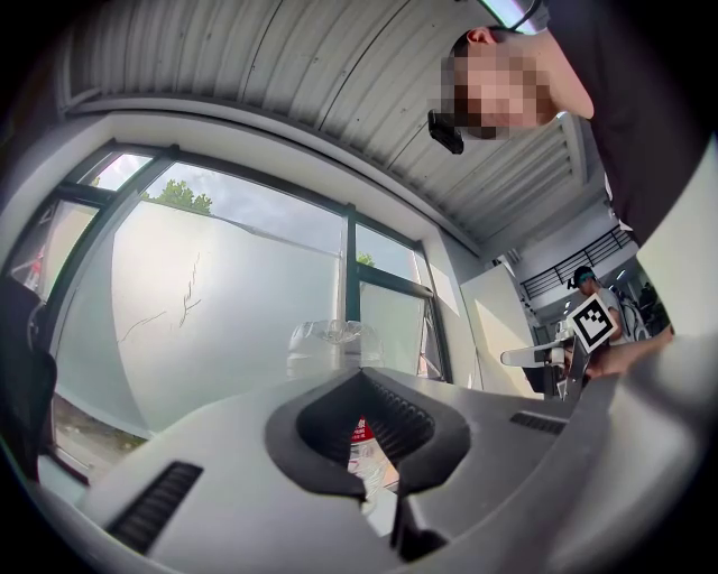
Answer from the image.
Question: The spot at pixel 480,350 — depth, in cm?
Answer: 106cm

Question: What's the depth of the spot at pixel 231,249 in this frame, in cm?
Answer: 84cm

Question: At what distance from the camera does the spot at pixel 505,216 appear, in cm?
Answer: 180cm

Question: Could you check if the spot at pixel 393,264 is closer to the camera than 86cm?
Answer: No

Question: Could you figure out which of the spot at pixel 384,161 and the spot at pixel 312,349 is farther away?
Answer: The spot at pixel 384,161

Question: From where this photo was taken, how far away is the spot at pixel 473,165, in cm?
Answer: 130cm

